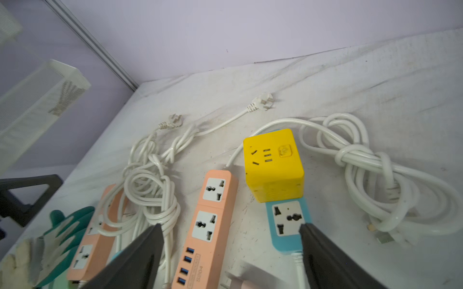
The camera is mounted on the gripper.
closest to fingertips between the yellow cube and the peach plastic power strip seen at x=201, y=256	yellow cube
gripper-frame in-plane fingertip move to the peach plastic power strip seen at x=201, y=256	left by 0.037 m; down by 0.132 m
